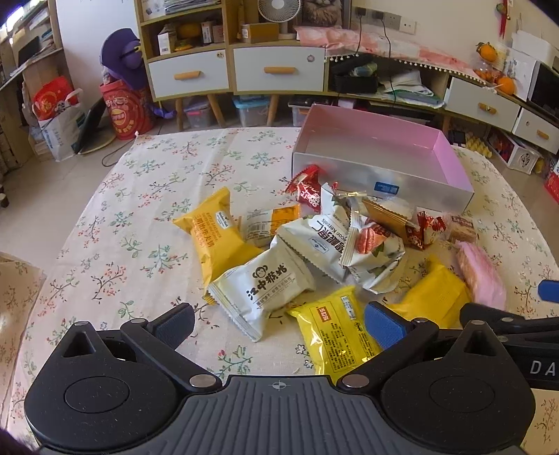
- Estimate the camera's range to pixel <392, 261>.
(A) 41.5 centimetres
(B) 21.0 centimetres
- B
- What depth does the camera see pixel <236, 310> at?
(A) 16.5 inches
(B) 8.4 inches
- B
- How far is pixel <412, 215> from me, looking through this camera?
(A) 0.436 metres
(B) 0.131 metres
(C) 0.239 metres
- C
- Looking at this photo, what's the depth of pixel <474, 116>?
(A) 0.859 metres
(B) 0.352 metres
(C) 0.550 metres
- A
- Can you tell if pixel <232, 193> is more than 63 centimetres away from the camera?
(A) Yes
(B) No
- B
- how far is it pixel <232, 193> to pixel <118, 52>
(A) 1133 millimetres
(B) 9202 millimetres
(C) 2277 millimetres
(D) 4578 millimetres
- A
